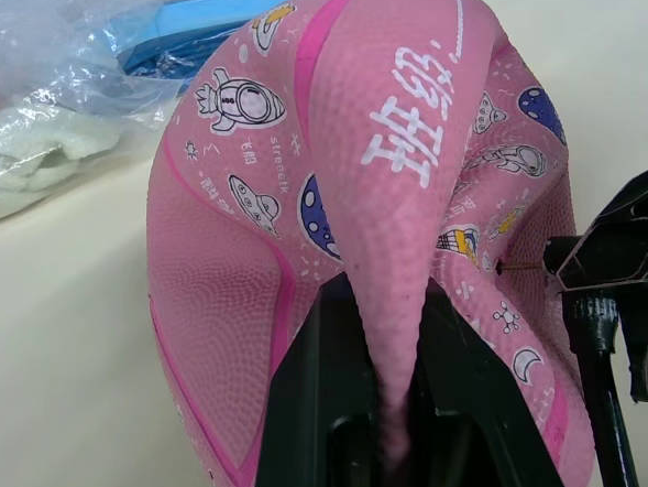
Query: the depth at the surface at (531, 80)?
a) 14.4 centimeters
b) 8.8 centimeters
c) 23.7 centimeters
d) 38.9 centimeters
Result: a
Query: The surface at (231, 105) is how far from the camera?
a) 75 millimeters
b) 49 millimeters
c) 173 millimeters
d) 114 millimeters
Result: d
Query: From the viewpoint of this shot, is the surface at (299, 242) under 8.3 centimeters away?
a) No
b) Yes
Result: a
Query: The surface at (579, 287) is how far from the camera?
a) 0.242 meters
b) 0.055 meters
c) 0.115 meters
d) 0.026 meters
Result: c
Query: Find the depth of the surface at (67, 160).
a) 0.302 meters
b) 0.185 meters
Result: a
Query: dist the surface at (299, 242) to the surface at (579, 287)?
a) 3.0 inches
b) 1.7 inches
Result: a
